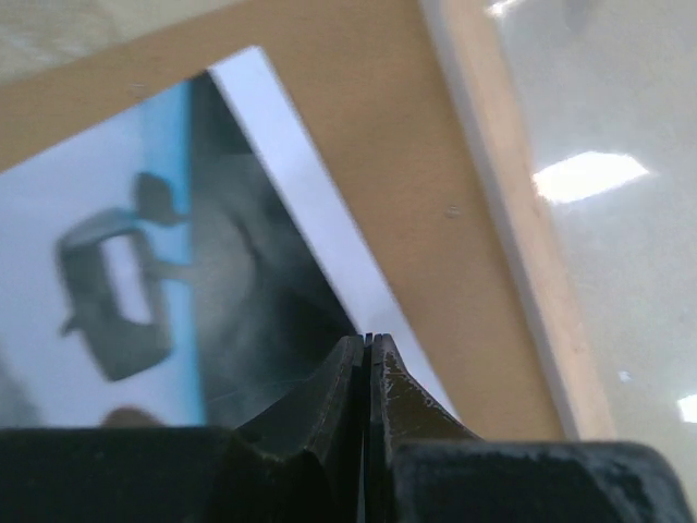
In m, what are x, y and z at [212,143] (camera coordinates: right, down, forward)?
(-0.043, -0.038, 0.155)

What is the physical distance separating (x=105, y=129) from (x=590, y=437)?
21.6 cm

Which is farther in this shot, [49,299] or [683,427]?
[683,427]

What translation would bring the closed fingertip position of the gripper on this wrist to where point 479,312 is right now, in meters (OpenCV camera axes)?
(0.044, -0.007, 0.026)

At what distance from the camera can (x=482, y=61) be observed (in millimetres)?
162

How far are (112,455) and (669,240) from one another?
209mm

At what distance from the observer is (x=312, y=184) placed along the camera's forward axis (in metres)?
0.16

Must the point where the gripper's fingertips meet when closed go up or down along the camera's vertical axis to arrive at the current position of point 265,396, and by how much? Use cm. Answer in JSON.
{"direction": "down", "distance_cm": 2.2}

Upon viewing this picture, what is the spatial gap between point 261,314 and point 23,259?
7.5 centimetres

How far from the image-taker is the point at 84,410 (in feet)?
0.55

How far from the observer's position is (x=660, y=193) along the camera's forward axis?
0.578 ft

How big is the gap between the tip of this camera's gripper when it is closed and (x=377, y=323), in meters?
0.02

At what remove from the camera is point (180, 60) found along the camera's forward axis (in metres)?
0.15

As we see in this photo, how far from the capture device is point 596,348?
18.5cm

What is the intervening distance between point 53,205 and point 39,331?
42 millimetres

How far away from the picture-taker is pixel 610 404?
0.622 feet

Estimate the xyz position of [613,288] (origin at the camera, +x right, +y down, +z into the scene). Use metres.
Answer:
(0.108, 0.011, 0.181)

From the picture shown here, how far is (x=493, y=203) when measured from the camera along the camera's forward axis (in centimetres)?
17.0

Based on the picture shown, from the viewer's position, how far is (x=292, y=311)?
0.17 meters

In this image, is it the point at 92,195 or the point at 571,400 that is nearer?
the point at 92,195

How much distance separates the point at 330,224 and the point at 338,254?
11mm

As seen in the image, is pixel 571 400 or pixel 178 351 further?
pixel 571 400

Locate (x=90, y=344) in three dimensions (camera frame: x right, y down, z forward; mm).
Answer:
(-85, 28, 162)

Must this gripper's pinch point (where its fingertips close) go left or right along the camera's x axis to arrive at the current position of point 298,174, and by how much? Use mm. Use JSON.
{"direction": "left", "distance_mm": 23}

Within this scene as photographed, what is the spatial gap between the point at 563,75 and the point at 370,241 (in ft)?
0.31
